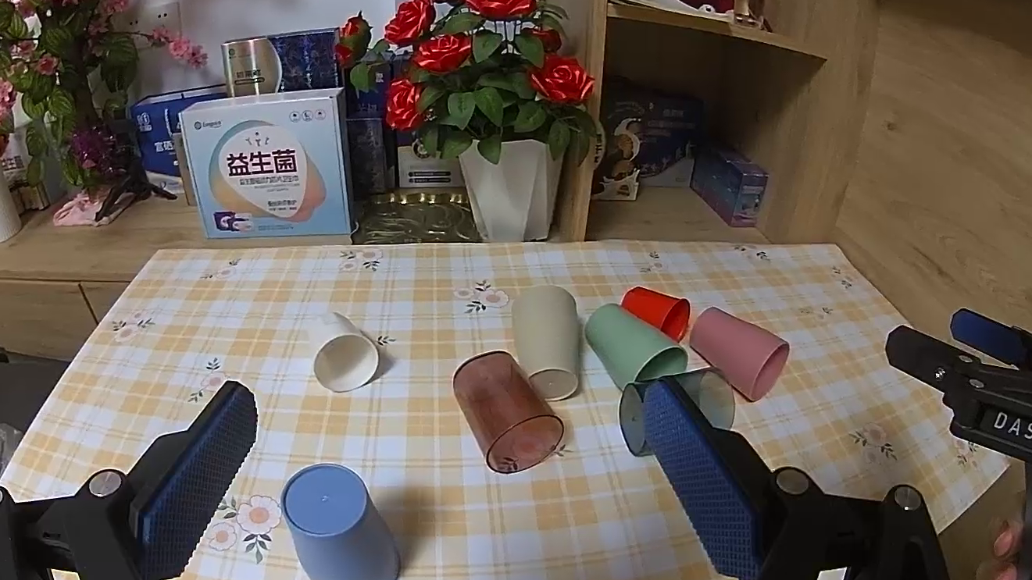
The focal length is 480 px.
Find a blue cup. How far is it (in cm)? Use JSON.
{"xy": [337, 534], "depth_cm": 22.9}
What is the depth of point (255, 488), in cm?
35.2
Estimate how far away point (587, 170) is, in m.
0.650
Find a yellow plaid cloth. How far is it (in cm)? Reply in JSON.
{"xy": [529, 569], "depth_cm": 29.4}
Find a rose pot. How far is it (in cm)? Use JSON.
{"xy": [505, 186], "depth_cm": 68.1}
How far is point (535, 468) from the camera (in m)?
0.377
